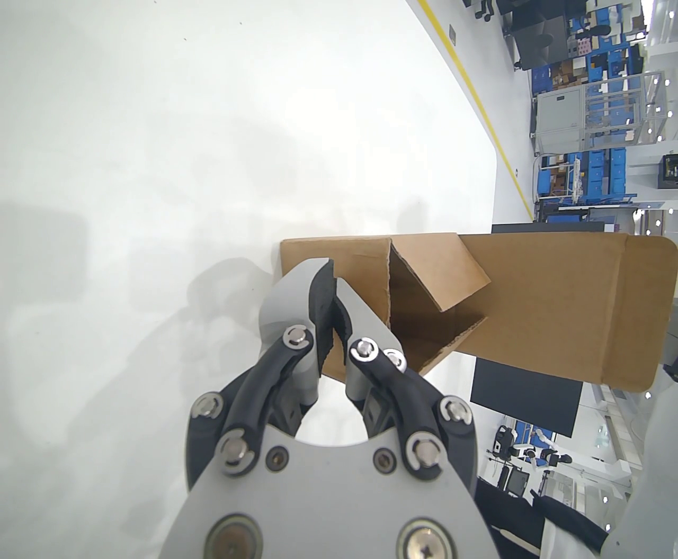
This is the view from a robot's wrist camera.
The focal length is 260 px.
Point (x=98, y=88) appears at a camera distance of 9 centimeters.
Between point (x=193, y=485) and point (x=195, y=95), the one that comes first in depth is point (x=193, y=485).
From point (x=594, y=160) to point (x=193, y=485) it is 794 centimeters.
Point (x=594, y=160) sits deeper in the scene than point (x=455, y=403), by 486 centimeters.
Looking through the camera, point (x=544, y=155) is about 494 centimeters away.
